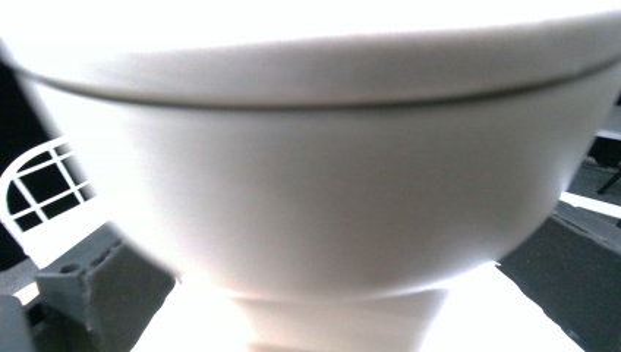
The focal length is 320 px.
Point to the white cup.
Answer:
[315,182]

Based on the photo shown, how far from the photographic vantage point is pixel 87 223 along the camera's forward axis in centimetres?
22.3
